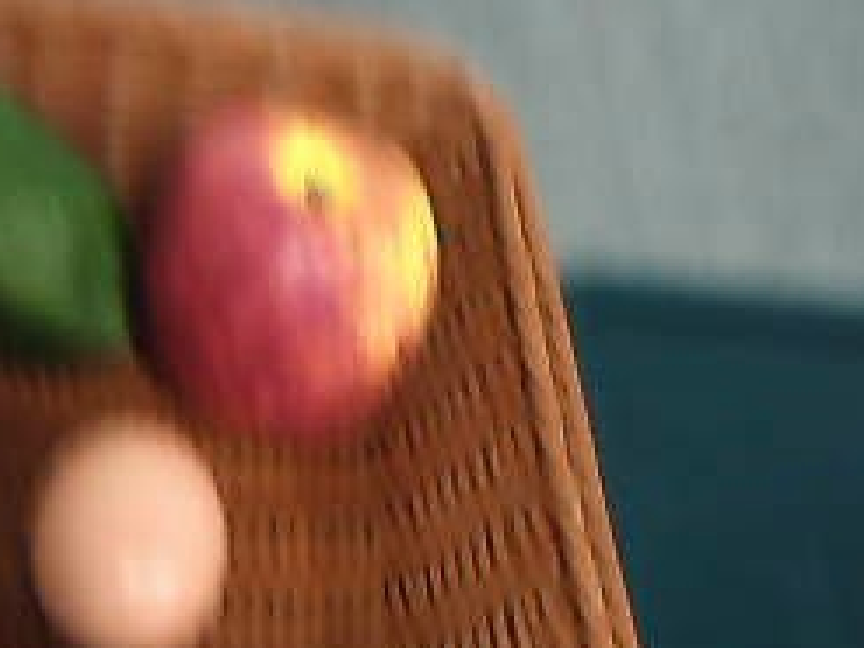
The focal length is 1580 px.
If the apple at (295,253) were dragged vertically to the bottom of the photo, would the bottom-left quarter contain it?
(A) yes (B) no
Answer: (A)
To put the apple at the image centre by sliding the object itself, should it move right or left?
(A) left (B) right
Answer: (B)
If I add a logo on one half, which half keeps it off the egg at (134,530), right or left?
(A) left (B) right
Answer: (B)
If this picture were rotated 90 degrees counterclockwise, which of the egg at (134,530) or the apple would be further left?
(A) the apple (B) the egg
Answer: (A)
